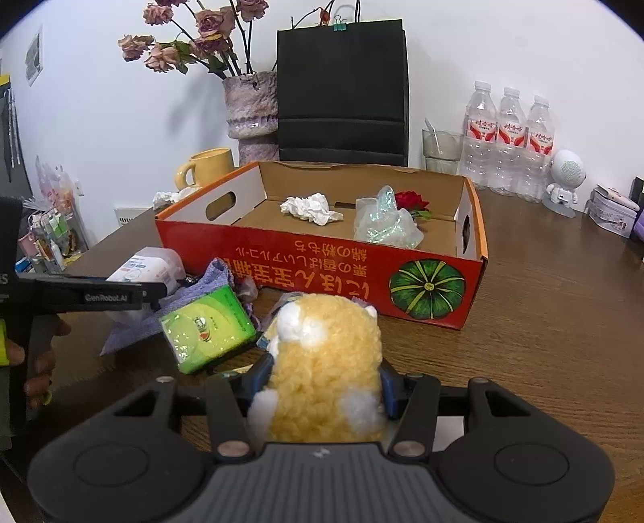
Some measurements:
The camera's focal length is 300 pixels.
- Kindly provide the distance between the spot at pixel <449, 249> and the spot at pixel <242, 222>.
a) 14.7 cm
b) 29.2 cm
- b)
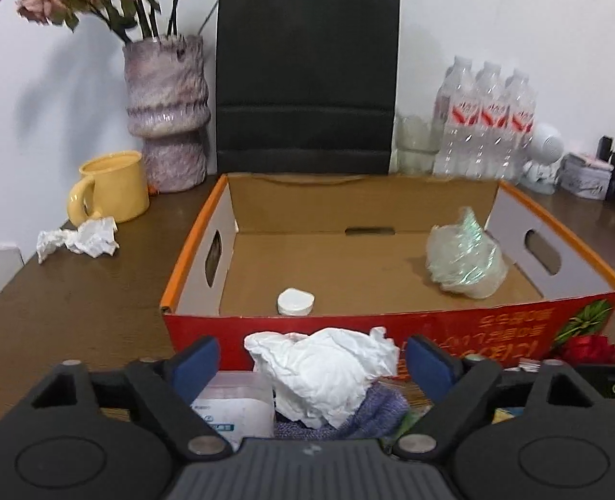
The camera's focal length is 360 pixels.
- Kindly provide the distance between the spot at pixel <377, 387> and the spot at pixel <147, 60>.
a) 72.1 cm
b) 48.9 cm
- b)
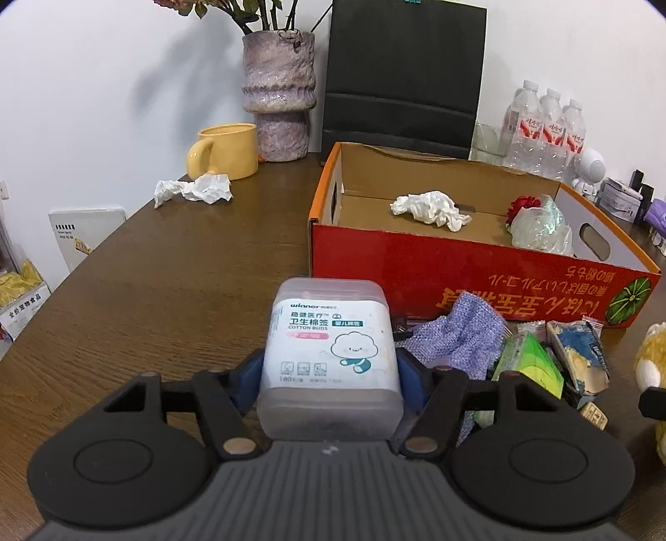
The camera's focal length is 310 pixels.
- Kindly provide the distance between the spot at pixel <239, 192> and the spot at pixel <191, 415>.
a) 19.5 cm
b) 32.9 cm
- b)
